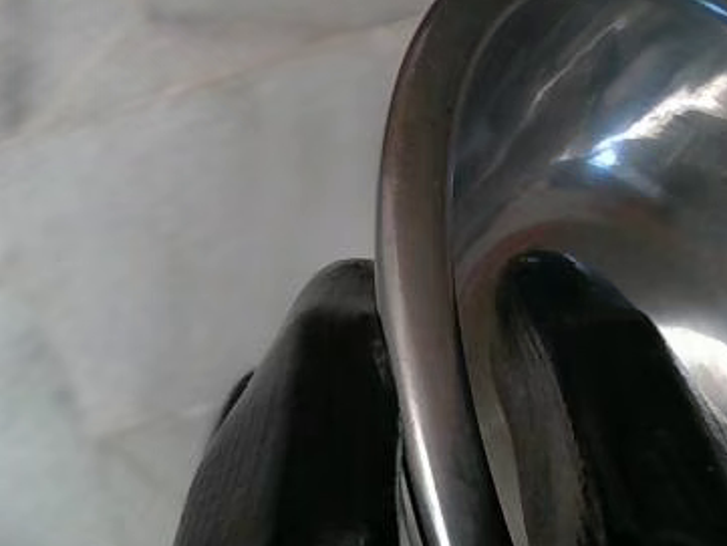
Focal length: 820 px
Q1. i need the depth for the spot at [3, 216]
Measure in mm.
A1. roughly 655 millimetres

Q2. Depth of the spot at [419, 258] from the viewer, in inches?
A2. roughly 3.3 inches

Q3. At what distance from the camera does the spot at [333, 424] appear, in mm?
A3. roughly 67 millimetres

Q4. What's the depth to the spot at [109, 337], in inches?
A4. roughly 25.9 inches

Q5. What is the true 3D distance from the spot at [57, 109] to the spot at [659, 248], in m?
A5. roughly 0.600 metres

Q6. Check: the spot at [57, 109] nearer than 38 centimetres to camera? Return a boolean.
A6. false

